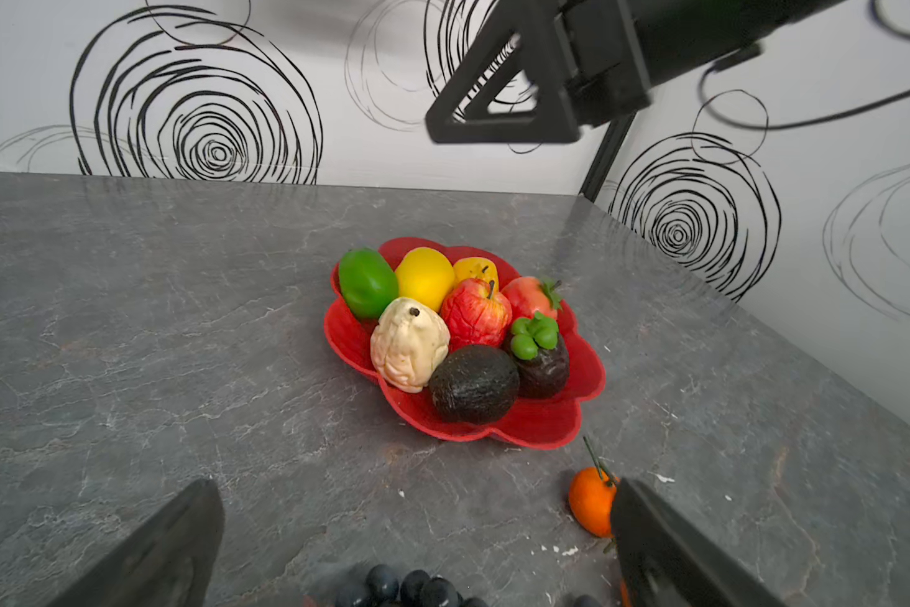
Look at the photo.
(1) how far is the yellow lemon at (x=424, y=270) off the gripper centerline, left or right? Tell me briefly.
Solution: Close to 0.010 metres to the right.
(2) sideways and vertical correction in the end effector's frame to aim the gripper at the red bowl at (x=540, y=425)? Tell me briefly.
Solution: Shift 0.099 metres to the right and 0.167 metres down.
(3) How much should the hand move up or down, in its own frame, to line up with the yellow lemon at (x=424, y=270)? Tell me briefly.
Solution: Move 0.101 metres down.
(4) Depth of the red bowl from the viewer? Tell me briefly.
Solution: Looks like 0.326 metres.
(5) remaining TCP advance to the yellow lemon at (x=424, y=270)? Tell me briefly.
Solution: Estimated 0.294 metres.
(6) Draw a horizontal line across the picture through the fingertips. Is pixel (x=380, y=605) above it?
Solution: No.
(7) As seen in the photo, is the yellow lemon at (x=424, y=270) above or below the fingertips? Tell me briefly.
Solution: The yellow lemon at (x=424, y=270) appears above the fingertips in the photo.
